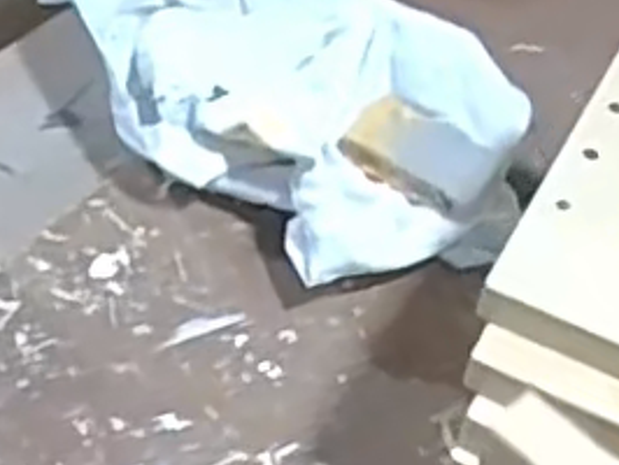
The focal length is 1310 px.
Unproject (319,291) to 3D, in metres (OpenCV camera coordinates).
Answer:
(0.005, 0.027, 0.603)

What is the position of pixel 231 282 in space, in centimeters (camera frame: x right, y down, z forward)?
(-3.6, 2.3, 60.8)

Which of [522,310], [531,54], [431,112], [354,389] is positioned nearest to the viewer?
[522,310]

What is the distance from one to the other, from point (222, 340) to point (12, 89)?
0.685ft

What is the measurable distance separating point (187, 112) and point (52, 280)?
4.12 inches

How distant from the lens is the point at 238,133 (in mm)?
602

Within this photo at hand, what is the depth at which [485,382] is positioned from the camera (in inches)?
16.68

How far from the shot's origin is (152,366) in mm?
565

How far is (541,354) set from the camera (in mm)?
420

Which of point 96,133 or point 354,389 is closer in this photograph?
point 354,389

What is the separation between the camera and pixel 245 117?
0.60 metres

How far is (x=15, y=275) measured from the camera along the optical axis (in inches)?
23.31

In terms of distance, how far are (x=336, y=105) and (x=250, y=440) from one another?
0.19m

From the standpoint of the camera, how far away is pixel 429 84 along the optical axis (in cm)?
65.8

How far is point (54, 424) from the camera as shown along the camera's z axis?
0.54 metres

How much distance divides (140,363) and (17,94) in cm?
19.9

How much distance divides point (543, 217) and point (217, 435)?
0.568 feet

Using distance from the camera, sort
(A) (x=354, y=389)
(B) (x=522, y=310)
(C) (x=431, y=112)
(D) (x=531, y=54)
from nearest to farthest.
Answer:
(B) (x=522, y=310) < (A) (x=354, y=389) < (C) (x=431, y=112) < (D) (x=531, y=54)

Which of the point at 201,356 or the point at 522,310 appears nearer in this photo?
the point at 522,310

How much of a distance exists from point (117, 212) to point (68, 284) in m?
0.05

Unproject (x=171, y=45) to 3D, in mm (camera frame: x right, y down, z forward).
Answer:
(-74, -100, 696)

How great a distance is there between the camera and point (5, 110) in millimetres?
683

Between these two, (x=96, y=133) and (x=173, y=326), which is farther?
(x=96, y=133)
